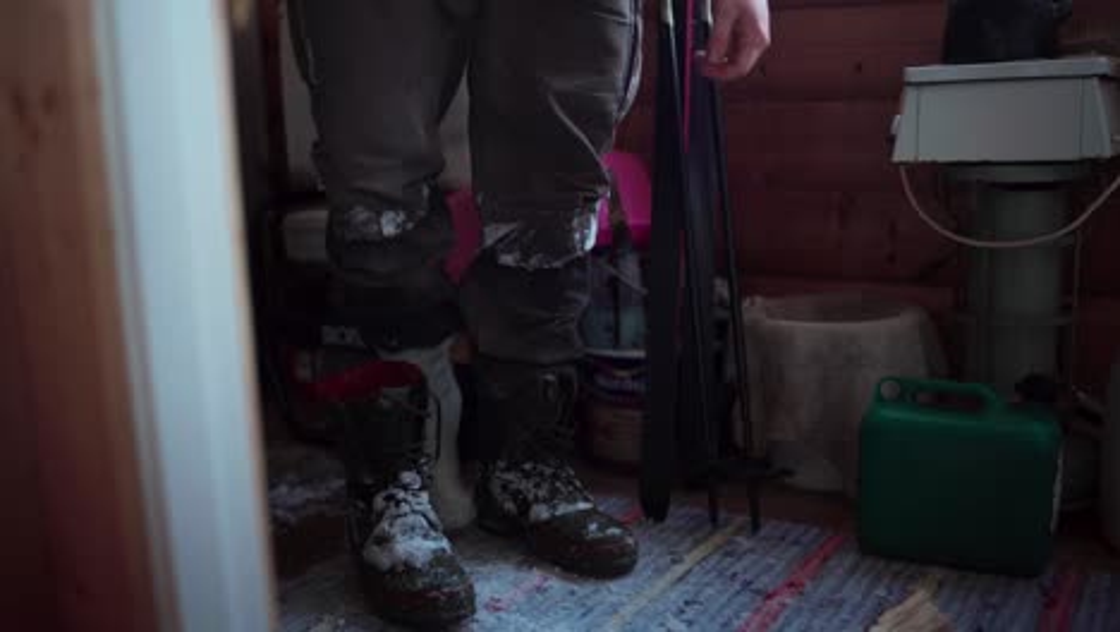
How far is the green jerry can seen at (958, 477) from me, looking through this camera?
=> Approximately 203.1 cm.
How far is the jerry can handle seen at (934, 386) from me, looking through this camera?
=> Approximately 207.4 cm.
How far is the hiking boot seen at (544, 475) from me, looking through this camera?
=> Approximately 214.0 cm.
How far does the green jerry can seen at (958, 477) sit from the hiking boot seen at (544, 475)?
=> It's about 59.1 cm.
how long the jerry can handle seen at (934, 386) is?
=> Estimated 18.5 cm.
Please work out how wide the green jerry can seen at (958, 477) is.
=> About 30.4 cm, judging by the image.
